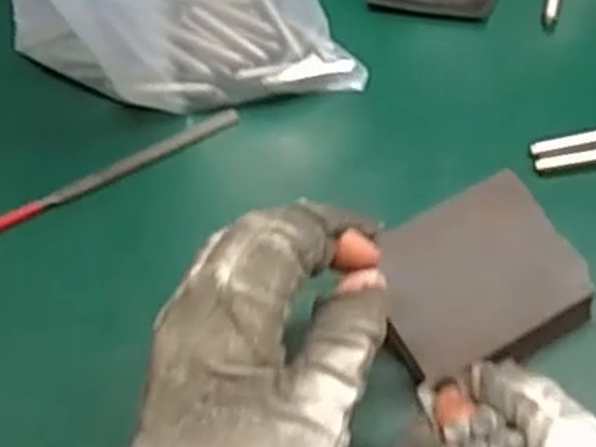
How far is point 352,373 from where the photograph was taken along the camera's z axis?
29.3 centimetres

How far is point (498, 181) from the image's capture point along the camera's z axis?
406 mm

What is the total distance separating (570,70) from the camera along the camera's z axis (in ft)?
1.532

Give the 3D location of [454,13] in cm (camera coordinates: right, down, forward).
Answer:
(8.4, -11.2, 50.2)

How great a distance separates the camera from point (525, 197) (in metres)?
0.400

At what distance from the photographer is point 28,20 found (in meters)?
0.507

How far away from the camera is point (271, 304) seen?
295mm

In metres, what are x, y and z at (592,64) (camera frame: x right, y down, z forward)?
(0.148, -0.080, 0.466)

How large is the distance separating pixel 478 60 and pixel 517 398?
0.766 ft

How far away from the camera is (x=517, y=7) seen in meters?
0.497

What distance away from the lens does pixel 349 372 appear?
11.55 inches

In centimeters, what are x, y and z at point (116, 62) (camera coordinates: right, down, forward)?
(-8.4, -7.5, 45.4)

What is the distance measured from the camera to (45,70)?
0.523 m

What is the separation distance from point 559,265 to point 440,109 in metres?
0.122

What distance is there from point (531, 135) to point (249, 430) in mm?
231
